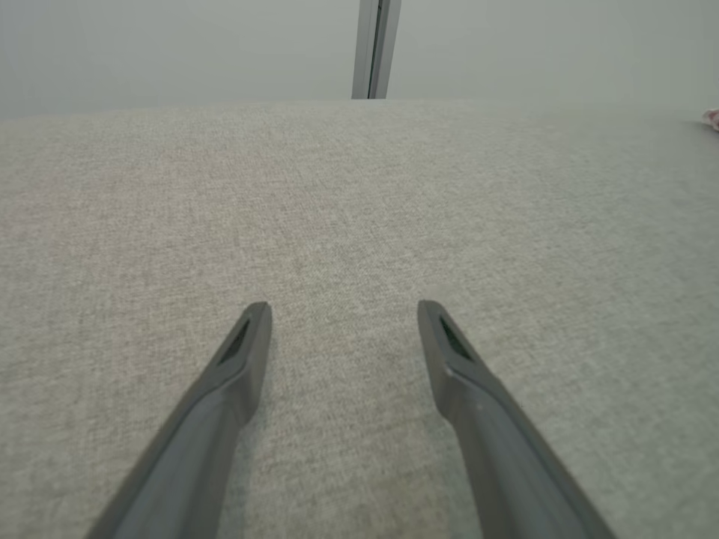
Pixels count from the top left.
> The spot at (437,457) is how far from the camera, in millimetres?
about 91 mm
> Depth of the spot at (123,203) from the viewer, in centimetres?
about 15.8 cm
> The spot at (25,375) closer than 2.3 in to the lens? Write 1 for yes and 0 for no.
0
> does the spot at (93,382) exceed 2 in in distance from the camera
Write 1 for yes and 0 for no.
1
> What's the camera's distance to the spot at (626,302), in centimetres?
about 13.9 cm
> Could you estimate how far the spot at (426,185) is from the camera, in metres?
about 0.190 m
